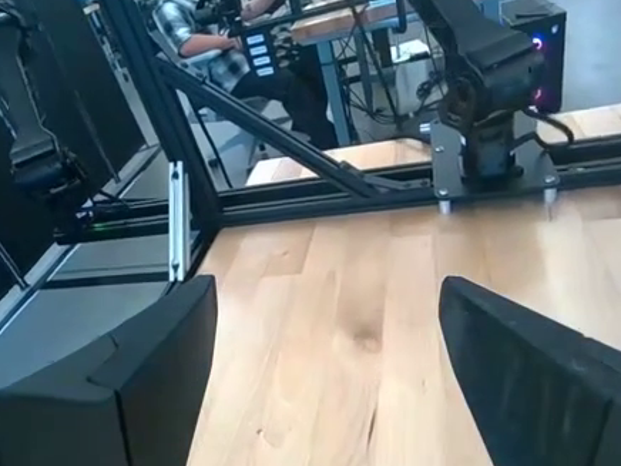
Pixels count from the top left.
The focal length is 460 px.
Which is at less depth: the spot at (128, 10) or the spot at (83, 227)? The spot at (128, 10)
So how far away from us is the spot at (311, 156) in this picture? 56cm
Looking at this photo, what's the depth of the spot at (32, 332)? 211cm
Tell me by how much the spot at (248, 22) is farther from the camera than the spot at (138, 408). 203cm
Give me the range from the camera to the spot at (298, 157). 56cm
